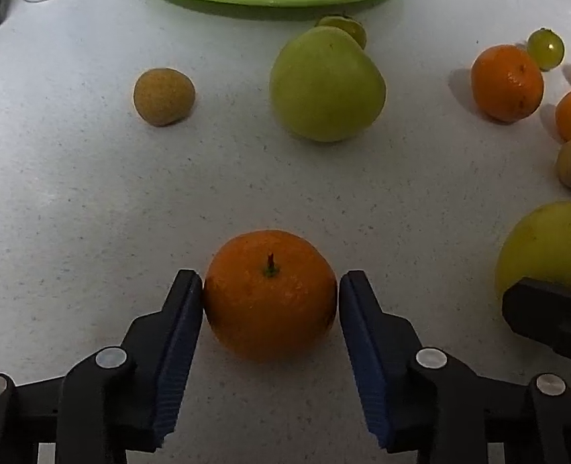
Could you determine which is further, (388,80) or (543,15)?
(543,15)

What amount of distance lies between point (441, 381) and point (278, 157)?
0.415ft

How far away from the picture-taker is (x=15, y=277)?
14.0 centimetres

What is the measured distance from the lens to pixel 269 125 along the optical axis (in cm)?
18.8

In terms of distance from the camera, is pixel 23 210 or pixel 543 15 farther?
pixel 543 15

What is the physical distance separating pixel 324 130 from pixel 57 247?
0.119 metres

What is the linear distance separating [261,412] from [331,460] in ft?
0.091

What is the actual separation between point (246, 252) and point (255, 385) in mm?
47

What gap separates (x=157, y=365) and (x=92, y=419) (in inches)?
0.80

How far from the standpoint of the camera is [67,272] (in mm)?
144

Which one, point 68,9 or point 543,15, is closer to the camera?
point 68,9

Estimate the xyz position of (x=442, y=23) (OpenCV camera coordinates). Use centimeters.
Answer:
(11.4, -14.4, 25.0)

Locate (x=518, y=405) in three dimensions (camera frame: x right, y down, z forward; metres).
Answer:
(0.047, 0.037, 0.070)

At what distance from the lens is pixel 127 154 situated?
0.175 m

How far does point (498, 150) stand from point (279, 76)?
11.8cm

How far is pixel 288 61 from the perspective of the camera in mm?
154

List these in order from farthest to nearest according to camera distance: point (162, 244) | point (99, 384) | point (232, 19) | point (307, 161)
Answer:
point (232, 19)
point (307, 161)
point (162, 244)
point (99, 384)

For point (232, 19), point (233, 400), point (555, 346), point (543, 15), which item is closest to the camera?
point (555, 346)

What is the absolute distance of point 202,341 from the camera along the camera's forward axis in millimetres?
135

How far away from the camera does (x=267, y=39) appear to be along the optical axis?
0.226 metres

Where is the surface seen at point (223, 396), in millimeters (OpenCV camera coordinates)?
(-20, 54, 126)

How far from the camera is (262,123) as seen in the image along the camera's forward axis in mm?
189

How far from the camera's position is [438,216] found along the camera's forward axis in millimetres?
166
